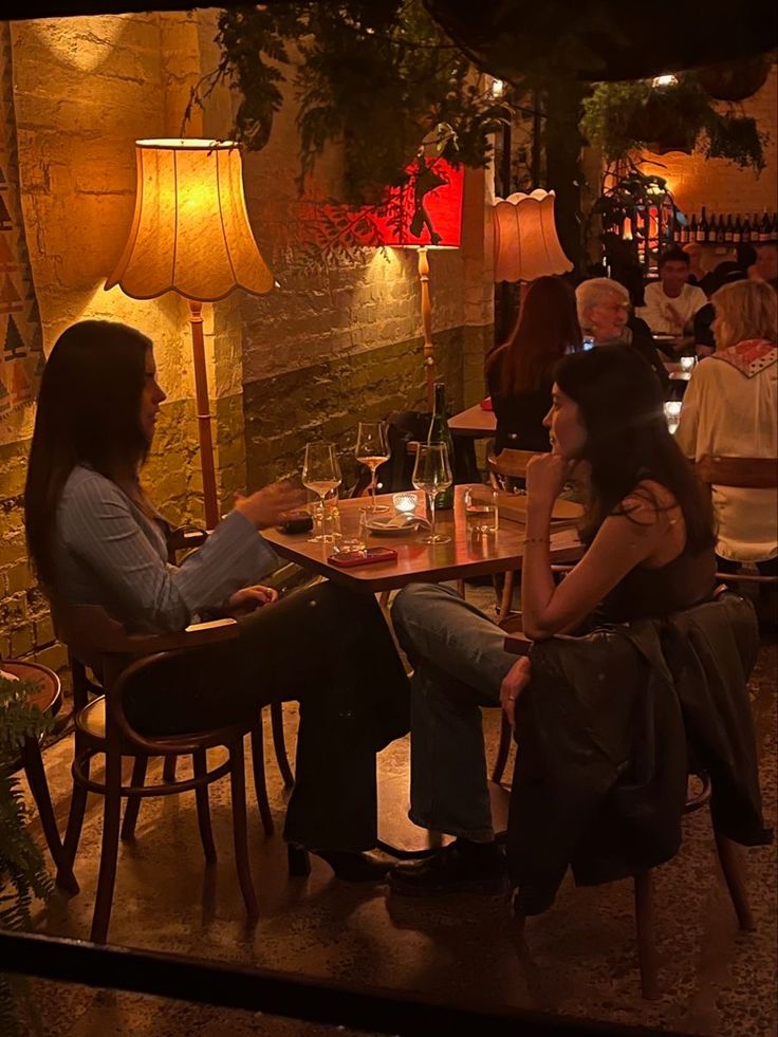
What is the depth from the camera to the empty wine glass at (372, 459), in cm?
251.6
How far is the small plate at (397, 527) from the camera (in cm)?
249.2
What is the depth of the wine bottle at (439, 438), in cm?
262.3
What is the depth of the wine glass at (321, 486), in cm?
235.7
